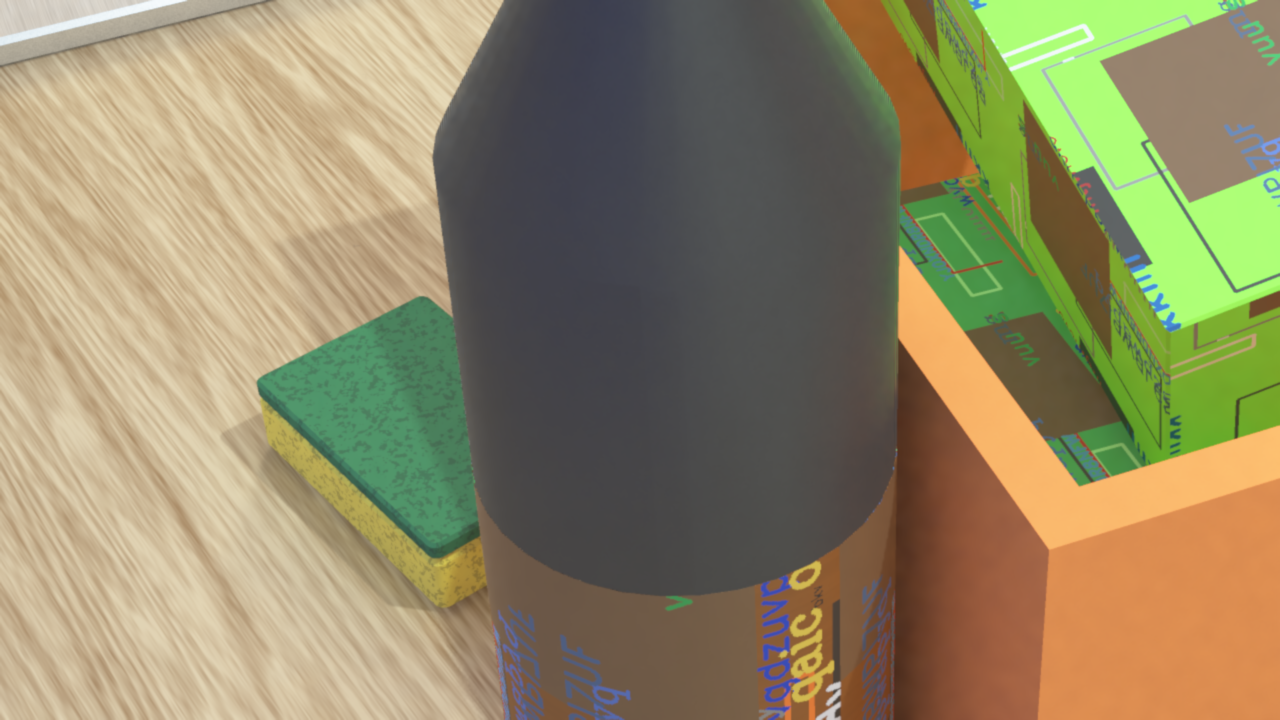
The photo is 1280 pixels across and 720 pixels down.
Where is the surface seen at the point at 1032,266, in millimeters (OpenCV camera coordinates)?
(106, -25, 707)

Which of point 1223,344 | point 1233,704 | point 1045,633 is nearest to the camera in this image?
point 1045,633

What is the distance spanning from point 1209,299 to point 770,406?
14.4 cm

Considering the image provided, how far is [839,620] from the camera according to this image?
53.0 centimetres

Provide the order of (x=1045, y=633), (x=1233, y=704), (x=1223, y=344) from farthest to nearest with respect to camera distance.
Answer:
(x=1223, y=344) > (x=1233, y=704) > (x=1045, y=633)

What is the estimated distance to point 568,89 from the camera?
0.455m

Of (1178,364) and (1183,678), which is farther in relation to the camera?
(1178,364)

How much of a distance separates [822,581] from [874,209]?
8.4 centimetres

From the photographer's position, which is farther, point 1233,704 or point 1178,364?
point 1178,364

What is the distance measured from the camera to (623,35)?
0.449 m

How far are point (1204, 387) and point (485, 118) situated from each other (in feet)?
0.690

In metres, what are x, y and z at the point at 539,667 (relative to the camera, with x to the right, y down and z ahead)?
(-0.021, 0.064, 0.540)

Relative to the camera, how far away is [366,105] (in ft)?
3.000

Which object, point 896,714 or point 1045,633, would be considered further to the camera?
point 896,714

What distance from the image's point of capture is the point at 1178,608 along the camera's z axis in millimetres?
516

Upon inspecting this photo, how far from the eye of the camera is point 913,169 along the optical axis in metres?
0.813

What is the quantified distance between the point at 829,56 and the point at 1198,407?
180mm

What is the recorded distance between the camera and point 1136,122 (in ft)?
2.004

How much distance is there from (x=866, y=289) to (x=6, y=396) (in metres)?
0.401

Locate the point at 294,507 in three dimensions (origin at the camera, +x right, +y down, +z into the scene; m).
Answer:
(-0.100, 0.043, 0.760)

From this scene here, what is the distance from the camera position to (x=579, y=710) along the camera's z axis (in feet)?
1.770

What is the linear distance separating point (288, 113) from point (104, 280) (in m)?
0.103

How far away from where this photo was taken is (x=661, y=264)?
457 millimetres
